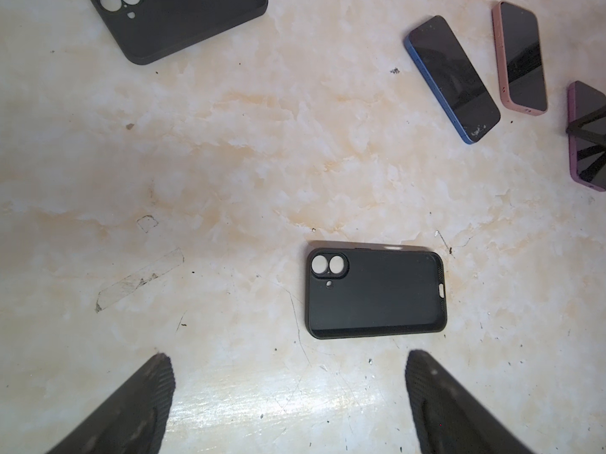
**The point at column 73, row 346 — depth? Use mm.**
approx. 196 millimeters

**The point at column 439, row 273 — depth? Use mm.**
approx. 306 millimeters

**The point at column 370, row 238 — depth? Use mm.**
approx. 289 millimeters

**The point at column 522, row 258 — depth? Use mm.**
approx. 355 millimeters

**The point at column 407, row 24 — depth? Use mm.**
approx. 342 millimeters

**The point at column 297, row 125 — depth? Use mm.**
approx. 275 millimeters

